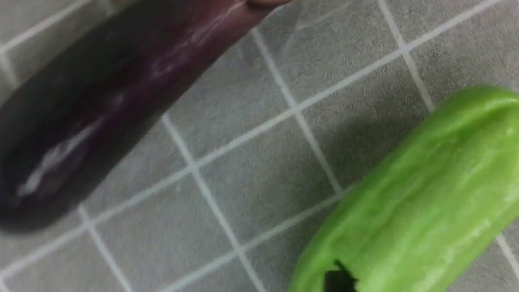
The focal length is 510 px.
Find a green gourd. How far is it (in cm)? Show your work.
Position in the image: (431, 213)
Endpoints: (356, 186), (453, 281)
Apparent span = √((453 − 356)² + (281 − 186)²) = 136 px
Real span ≈ 4.4 cm
Distance from the camera = focal length × real span ÷ apparent span = 510 × 4.4 ÷ 136 = 16.5 cm
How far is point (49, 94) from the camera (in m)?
0.172
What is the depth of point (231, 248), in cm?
21.0
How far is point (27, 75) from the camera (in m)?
0.210
